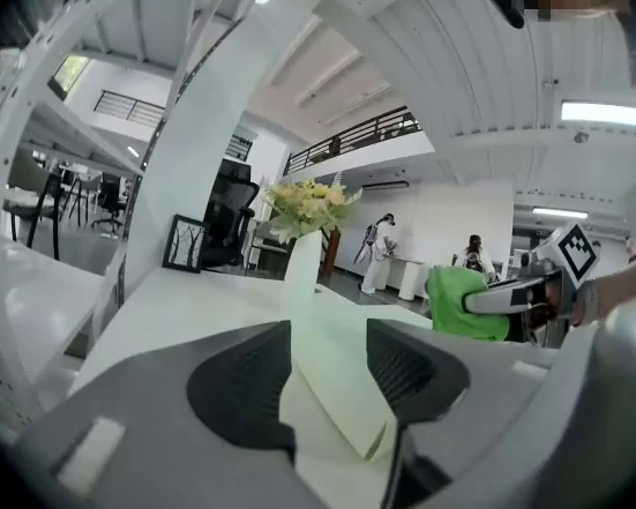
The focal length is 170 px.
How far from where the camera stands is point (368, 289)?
3013mm

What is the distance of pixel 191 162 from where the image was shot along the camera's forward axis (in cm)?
42.0

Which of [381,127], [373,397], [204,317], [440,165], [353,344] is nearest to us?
[373,397]

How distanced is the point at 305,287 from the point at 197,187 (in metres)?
0.438

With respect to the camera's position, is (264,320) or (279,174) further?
(279,174)

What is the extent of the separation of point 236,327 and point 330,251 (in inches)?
122.23

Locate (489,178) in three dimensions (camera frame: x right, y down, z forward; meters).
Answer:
(3.087, -1.316, 2.100)

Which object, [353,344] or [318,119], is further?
[318,119]

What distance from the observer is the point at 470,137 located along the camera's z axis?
1.537 m

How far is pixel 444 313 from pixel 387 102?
4955 mm

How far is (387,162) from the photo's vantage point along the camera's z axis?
2.609 meters

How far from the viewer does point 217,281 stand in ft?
1.547

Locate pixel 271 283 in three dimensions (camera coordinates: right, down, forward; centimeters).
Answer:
(-16.1, 10.1, 60.1)

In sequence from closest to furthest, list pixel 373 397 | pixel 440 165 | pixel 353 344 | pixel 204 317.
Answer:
pixel 373 397 < pixel 204 317 < pixel 353 344 < pixel 440 165

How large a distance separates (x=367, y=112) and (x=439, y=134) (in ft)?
9.479

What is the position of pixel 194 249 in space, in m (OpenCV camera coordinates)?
(-0.364, -0.007, 0.463)

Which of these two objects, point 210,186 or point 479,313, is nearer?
point 479,313

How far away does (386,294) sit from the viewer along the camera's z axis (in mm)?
3027

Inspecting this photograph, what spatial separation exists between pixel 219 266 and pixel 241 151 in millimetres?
5699

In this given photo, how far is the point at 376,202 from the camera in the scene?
3.817 meters

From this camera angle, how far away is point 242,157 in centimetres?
505.1

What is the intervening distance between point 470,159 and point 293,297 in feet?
10.780

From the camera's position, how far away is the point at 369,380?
0.211 m
